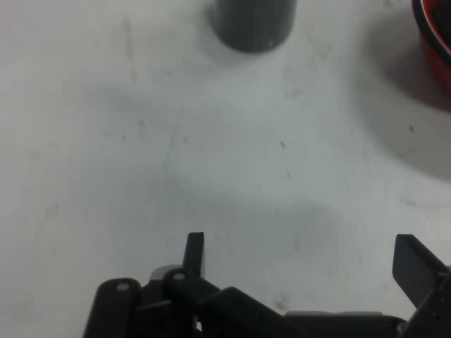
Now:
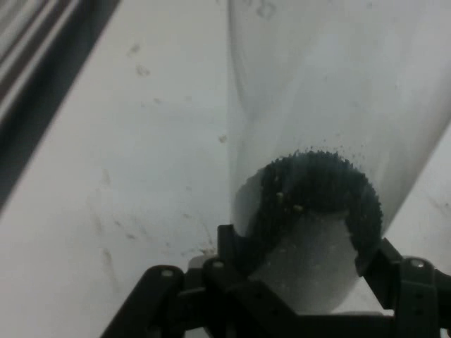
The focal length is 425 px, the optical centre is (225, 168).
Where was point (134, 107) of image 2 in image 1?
out of view
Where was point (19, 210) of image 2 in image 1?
out of view
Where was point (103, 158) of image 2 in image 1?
out of view
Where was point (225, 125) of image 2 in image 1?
out of view
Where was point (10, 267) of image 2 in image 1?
out of view
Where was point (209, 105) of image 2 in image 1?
out of view
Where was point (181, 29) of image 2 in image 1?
out of view
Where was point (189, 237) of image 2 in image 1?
out of view
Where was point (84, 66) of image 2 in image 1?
out of view
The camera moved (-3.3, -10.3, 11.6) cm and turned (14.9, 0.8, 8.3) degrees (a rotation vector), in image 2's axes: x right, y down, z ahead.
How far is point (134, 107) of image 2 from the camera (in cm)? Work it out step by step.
Match in image 1: out of view, so can't triangulate
Depth by eye ≈ 37.1 cm
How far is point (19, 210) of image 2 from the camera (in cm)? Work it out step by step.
Match in image 1: out of view, so can't triangulate
Depth by eye ≈ 31.1 cm
